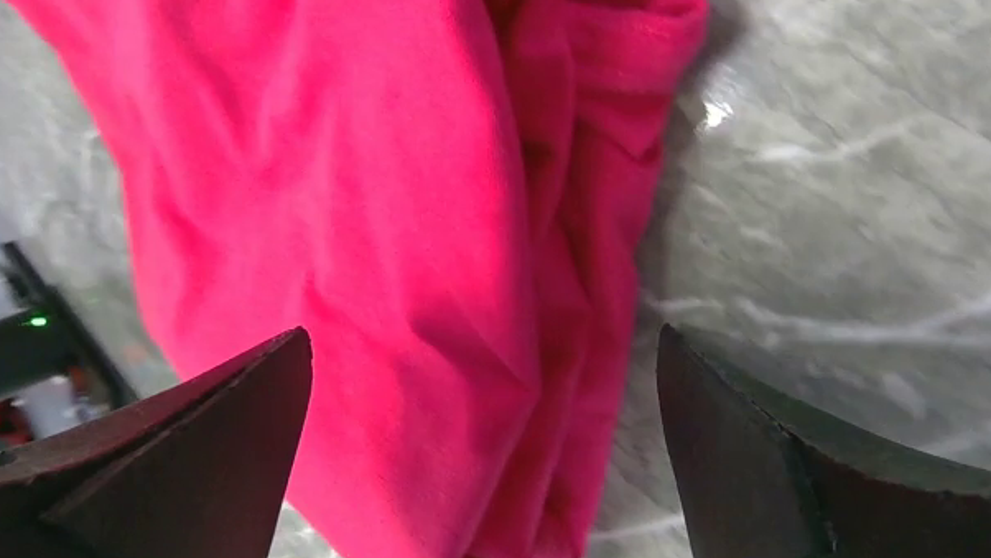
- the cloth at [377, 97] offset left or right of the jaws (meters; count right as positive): -0.021
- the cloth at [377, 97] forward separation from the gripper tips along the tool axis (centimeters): 2.9
